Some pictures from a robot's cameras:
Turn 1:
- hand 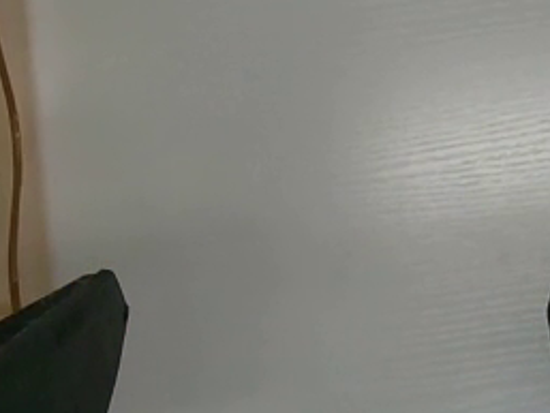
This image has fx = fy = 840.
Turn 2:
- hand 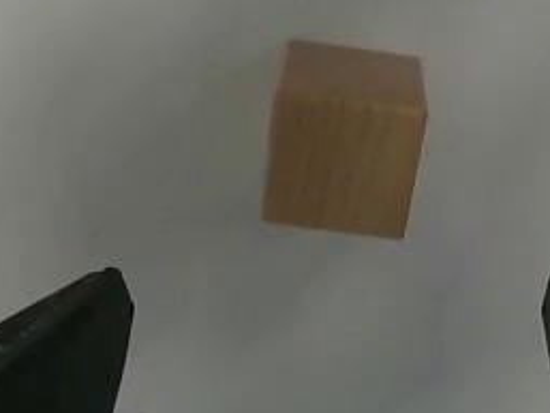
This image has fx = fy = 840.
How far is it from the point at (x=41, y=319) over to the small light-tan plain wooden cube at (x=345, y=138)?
about 6.5 cm
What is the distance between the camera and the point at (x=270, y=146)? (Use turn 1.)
about 36.6 cm
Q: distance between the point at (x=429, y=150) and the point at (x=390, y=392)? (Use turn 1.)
about 10.9 cm
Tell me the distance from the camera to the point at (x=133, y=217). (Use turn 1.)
about 36.7 cm
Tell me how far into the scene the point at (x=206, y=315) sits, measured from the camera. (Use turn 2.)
about 22.1 cm
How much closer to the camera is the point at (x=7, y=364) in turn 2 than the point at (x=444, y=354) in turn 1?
26.7 cm
